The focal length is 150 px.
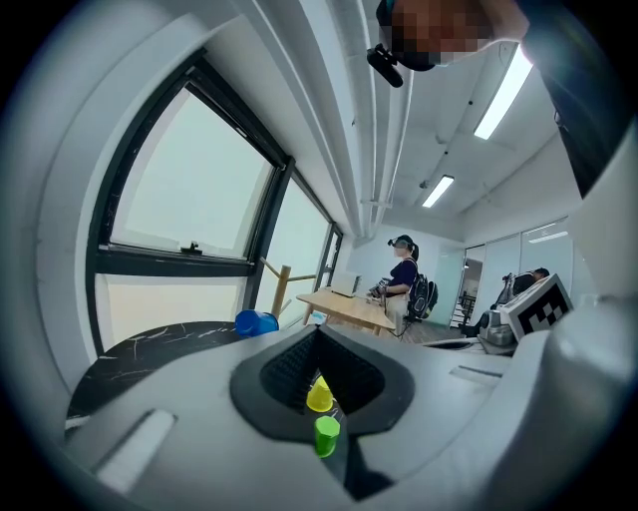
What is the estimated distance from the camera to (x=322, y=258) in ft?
8.71

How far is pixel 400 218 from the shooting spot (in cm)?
407.3

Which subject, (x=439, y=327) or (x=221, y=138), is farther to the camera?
(x=439, y=327)

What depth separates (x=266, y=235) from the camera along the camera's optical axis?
39.97 inches

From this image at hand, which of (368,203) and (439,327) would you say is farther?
(439,327)

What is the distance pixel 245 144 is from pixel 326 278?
2840 millimetres

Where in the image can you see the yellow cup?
[319,395]

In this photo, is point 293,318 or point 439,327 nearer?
point 293,318

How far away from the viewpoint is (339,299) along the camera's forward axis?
144.1 centimetres

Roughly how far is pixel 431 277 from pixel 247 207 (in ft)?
15.27

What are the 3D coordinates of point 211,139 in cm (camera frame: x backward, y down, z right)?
(-55.3, -56.4, -53.6)

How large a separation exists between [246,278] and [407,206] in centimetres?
469.6

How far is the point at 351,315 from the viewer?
105.5cm

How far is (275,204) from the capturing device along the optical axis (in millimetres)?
1027

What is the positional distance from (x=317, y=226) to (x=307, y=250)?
40.0 centimetres

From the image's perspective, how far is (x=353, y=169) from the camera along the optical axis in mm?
1383

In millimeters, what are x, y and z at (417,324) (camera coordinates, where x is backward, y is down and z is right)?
(-3444, 2006, 2687)

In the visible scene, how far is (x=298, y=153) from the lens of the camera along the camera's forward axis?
3.283 feet

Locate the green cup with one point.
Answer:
(327,435)
